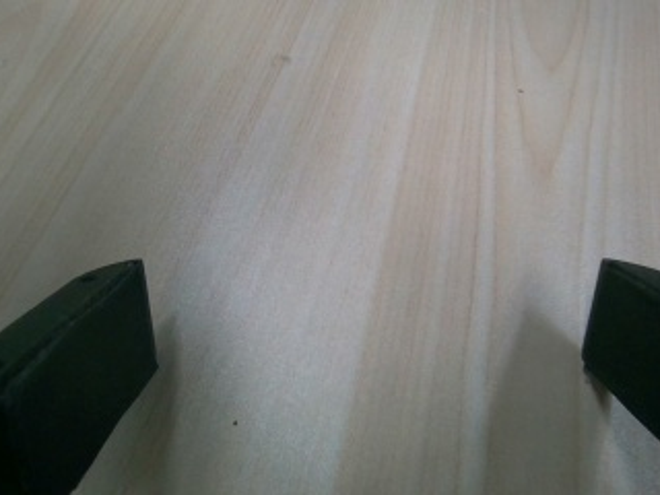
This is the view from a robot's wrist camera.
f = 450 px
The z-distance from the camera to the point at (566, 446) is 3.5 inches.
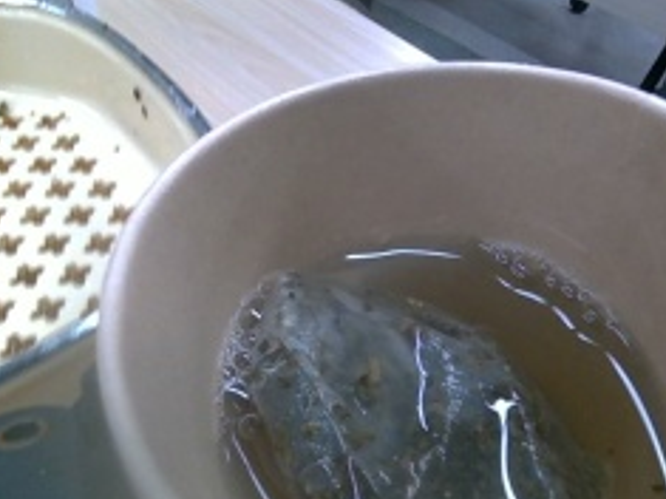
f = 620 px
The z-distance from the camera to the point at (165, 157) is 7.0 inches.
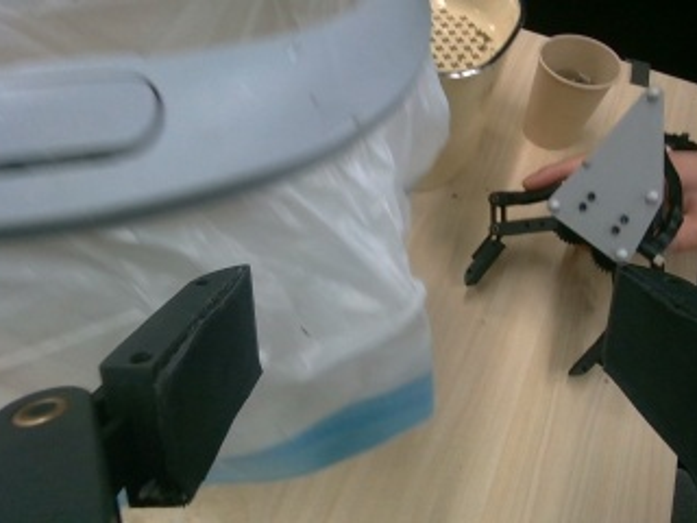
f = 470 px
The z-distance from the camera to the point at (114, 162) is 3.8 inches.
